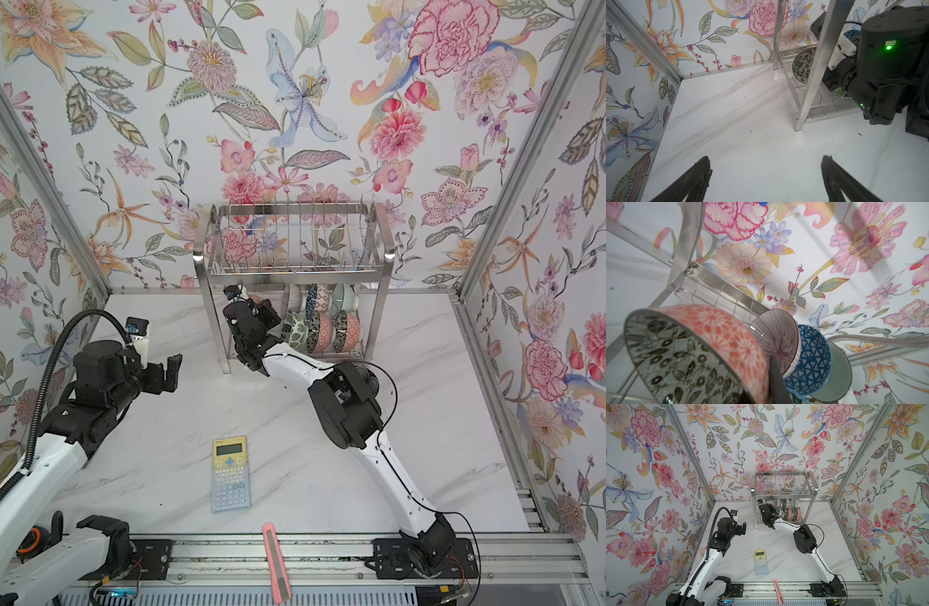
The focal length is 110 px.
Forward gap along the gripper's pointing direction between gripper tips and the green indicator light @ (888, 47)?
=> 6.3 centimetres
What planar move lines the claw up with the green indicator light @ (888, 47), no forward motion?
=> 12.8 centimetres right, 7.9 centimetres up
